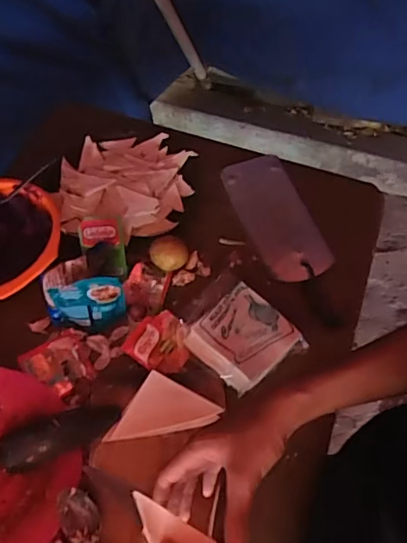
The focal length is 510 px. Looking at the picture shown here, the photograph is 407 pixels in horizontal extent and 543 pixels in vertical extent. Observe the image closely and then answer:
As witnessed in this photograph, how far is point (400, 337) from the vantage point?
1.403 feet

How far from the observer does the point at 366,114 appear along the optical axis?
5.654 ft

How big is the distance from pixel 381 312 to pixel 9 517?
1.280 metres

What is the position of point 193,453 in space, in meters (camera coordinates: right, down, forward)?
(-0.009, 0.156, 0.453)

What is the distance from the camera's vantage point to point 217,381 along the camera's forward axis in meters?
0.658

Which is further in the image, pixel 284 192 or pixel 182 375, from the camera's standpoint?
pixel 284 192

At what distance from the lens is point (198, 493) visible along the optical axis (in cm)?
52.1

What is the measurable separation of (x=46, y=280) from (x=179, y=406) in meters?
0.256

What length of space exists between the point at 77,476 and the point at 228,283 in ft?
1.009

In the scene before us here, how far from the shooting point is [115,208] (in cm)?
76.3

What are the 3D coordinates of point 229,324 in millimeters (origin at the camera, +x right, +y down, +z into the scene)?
(34, 68, 671)

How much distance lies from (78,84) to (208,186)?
0.640 m

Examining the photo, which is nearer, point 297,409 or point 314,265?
point 297,409

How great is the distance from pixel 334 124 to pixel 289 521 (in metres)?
1.475

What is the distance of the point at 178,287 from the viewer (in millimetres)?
732

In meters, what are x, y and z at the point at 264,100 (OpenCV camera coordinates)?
(0.217, -0.610, 1.794)

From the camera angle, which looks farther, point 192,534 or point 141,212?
point 141,212

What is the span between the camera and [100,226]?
0.731 m

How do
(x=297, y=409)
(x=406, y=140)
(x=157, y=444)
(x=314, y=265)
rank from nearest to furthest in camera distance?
(x=297, y=409)
(x=157, y=444)
(x=314, y=265)
(x=406, y=140)

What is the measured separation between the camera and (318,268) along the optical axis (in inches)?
29.73

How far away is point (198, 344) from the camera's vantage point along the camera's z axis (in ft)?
2.204

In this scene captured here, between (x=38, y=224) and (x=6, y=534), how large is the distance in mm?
406

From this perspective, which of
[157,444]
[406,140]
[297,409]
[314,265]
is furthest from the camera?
[406,140]
